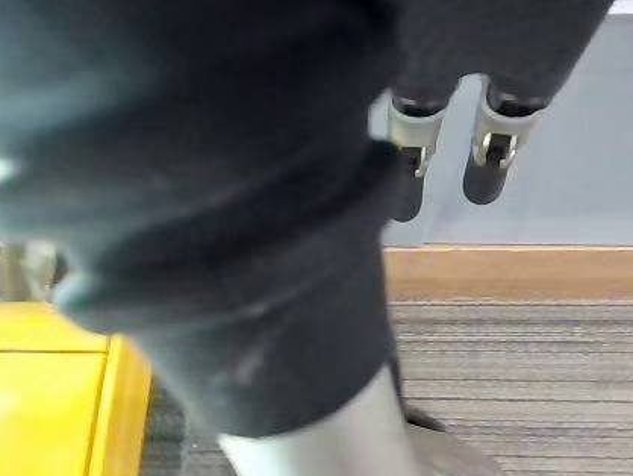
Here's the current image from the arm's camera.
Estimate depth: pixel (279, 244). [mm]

about 57 mm

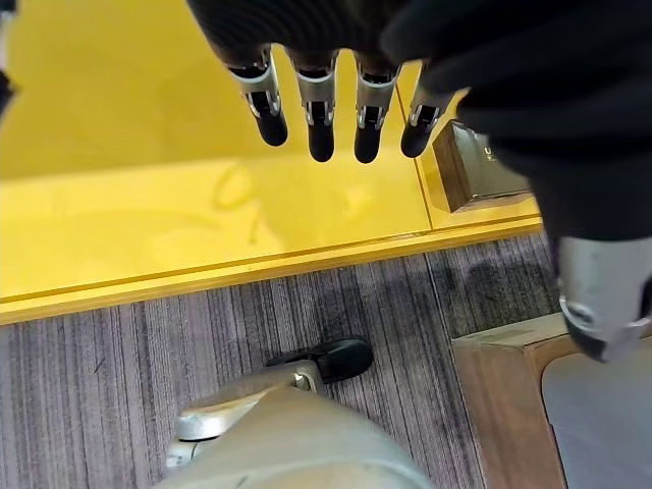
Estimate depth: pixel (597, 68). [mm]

about 64 mm

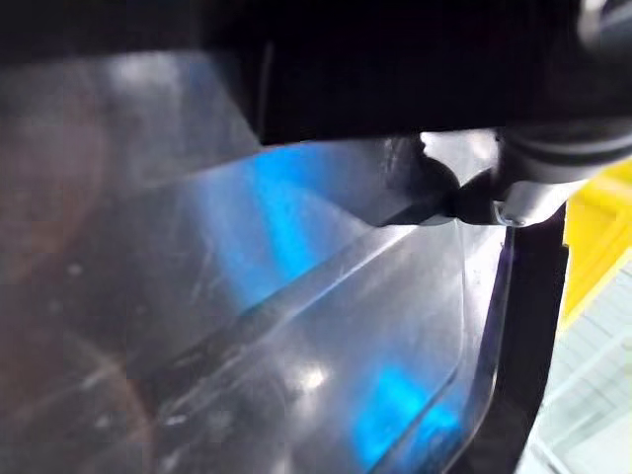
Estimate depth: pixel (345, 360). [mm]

about 130 mm

